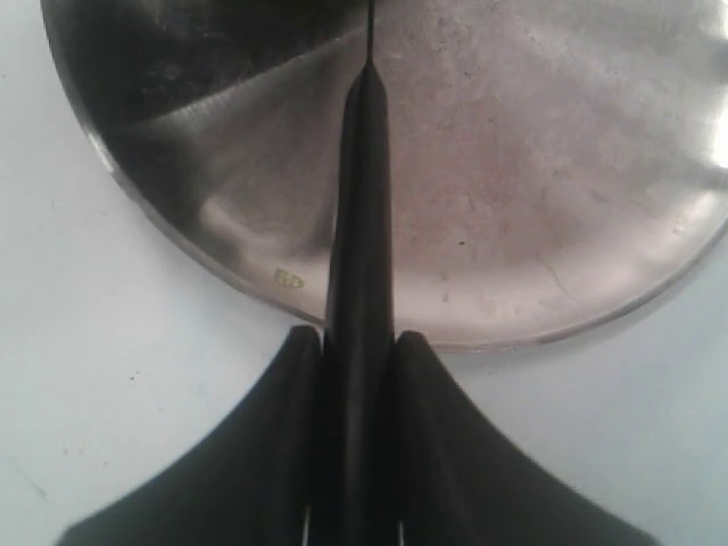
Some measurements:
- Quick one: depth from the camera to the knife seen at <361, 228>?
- The camera is 12.4 centimeters from the knife seen at <361, 228>.
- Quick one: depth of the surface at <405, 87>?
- The camera is 19.7 centimeters from the surface at <405, 87>.
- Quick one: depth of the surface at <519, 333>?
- The camera is 18.4 centimeters from the surface at <519, 333>.
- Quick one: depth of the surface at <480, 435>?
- The camera is 7.9 centimeters from the surface at <480, 435>.
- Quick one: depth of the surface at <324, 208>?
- The camera is 18.5 centimeters from the surface at <324, 208>.
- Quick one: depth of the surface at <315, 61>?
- The camera is 19.4 centimeters from the surface at <315, 61>.
